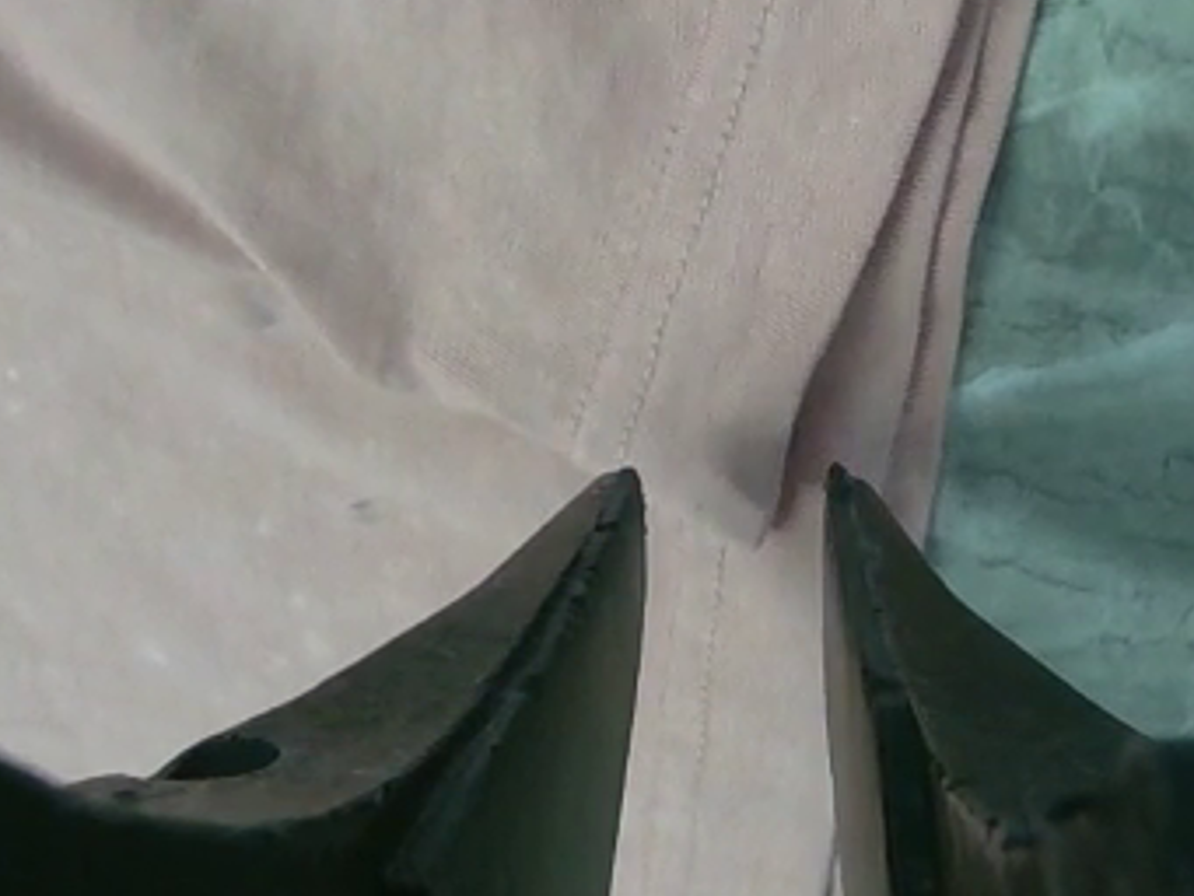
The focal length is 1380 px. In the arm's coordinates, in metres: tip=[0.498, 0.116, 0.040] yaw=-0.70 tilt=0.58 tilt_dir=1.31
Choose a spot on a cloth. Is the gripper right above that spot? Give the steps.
Cloth: at (323, 29)
Where the gripper would land: (765, 452)
Error right in the picture ≈ -0.053 m
Error up in the picture ≈ 0.048 m
Picture right, in the arm's axes = (cos(yaw), sin(yaw)) = (cos(-0.70), sin(-0.70)) = (0.765, -0.644)
Picture up, in the arm's axes = (-sin(yaw), cos(yaw)) = (0.644, 0.765)
Move = error right · picture right + error up · picture up = -0.053 · (0.765, -0.644) + 0.048 · (0.644, 0.765) = (-0.010, 0.071) m
New position = tip + move = (0.498, 0.116) + (-0.010, 0.071) = (0.488, 0.187) m
Distance to move = √((-0.010)² + 0.071²) = 0.072 m
Lined up (within 0.02 m)? 0.072 ≥ 0.02, so no
